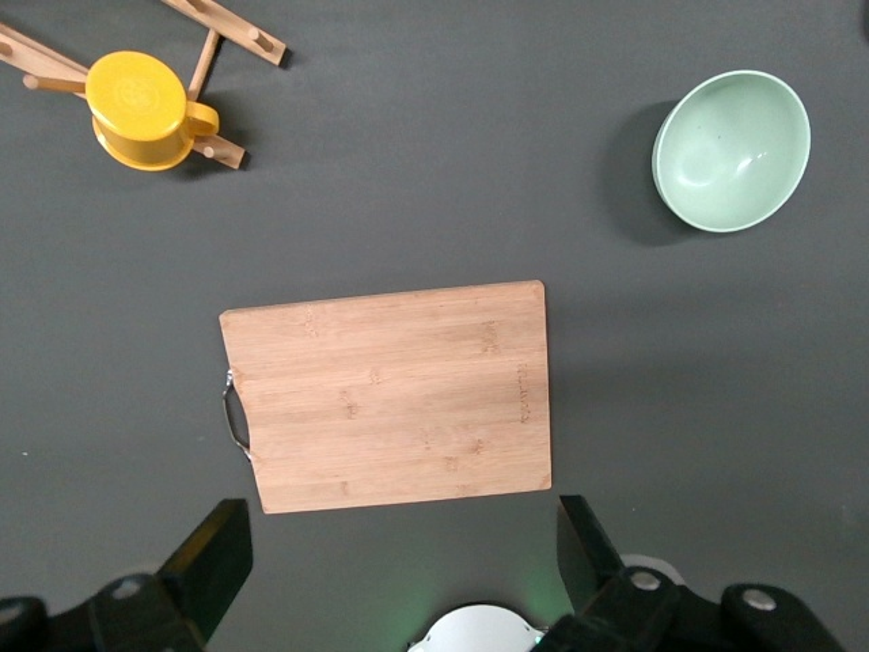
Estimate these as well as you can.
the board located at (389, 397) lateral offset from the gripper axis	43 millimetres to the left
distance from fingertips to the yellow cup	384 millimetres
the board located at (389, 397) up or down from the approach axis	down
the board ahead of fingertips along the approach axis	392 millimetres
